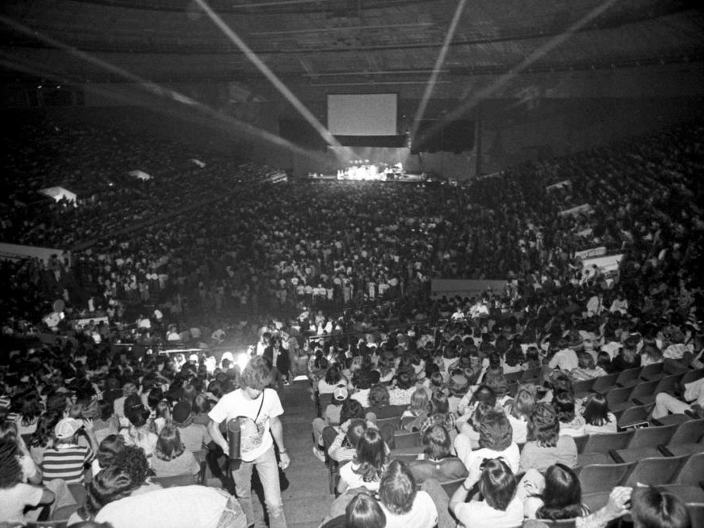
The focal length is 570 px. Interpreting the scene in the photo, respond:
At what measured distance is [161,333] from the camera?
42.5 ft

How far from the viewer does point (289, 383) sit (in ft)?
34.4

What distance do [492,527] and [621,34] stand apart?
27.8 m

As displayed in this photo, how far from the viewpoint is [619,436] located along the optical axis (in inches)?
186

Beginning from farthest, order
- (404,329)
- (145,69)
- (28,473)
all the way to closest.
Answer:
(145,69) → (404,329) → (28,473)

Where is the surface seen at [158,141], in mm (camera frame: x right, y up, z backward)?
(-11367, 7176, -33642)

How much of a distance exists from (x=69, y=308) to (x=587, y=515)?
42.5 ft

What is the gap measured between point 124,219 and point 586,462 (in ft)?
69.7

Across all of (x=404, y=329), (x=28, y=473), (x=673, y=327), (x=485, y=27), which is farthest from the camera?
(x=485, y=27)

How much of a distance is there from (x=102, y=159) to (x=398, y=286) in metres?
19.4

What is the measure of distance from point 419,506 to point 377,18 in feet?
95.4

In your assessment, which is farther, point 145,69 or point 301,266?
point 145,69

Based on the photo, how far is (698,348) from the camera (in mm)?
7076

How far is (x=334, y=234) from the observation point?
20.3 meters

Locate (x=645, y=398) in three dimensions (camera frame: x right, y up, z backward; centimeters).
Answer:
(317, -146, -615)

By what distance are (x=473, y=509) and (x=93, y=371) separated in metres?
7.57

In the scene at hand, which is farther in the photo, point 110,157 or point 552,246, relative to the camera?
point 110,157

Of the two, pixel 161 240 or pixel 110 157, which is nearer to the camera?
pixel 161 240

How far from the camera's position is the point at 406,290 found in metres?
17.0

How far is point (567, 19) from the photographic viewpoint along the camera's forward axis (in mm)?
25621

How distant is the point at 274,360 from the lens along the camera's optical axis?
35.0 feet

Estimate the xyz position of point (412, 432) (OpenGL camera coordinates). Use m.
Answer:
(0.58, -1.61, -5.46)

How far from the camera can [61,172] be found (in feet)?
85.7
